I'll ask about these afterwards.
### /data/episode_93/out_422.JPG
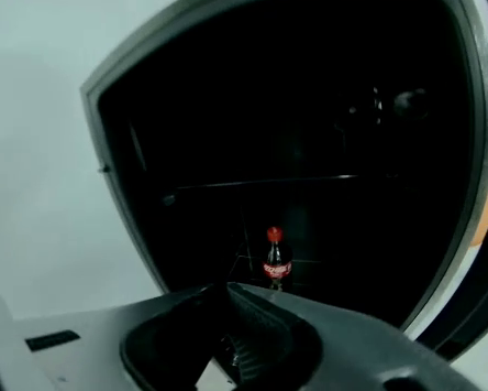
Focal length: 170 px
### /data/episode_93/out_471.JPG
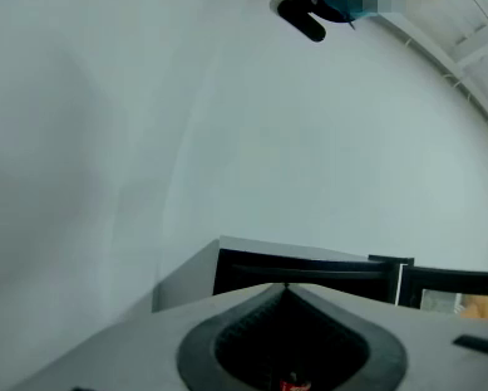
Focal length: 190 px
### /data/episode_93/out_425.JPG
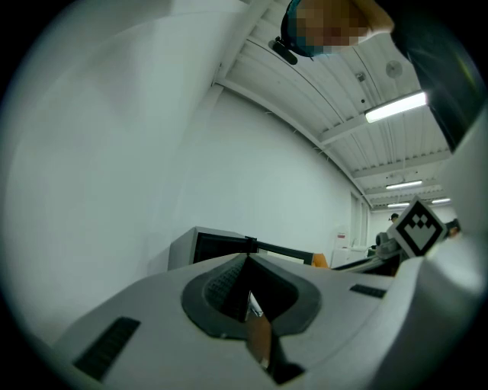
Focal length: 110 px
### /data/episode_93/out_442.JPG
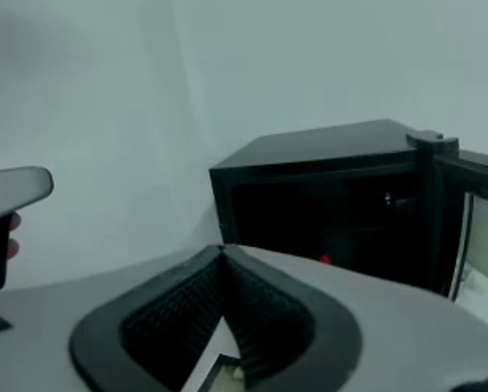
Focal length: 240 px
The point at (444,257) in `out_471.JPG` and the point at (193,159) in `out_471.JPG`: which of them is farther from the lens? the point at (444,257) in `out_471.JPG`
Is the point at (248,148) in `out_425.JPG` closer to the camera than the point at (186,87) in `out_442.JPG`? no
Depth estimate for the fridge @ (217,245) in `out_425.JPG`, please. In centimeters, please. roughly 66.1 centimetres
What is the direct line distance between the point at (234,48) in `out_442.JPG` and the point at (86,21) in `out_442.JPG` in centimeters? roughly 42.8 centimetres
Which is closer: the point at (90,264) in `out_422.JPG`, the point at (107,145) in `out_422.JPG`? the point at (107,145) in `out_422.JPG`
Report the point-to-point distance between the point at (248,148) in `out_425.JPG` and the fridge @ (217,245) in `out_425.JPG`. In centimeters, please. roughly 106.7 centimetres
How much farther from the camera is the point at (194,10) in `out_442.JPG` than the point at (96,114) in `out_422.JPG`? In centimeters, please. 44.8 centimetres
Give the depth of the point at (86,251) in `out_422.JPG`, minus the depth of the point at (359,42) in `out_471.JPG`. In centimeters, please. -55.1 centimetres
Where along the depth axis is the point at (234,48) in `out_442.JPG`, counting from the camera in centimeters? roughly 60.6 centimetres
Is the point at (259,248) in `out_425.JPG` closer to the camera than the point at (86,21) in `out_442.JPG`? no
